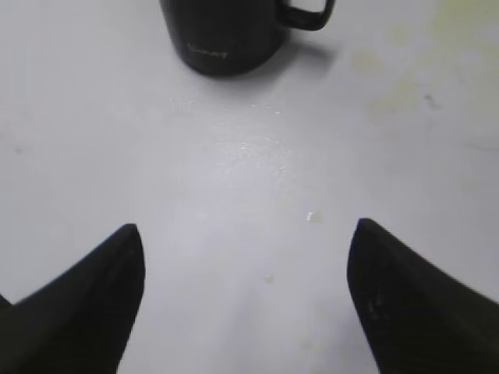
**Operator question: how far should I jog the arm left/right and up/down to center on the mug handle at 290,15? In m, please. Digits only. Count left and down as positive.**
-0.031, -0.063

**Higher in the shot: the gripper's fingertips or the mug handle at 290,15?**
the mug handle at 290,15

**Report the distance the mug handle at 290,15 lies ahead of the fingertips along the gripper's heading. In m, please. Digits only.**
0.163

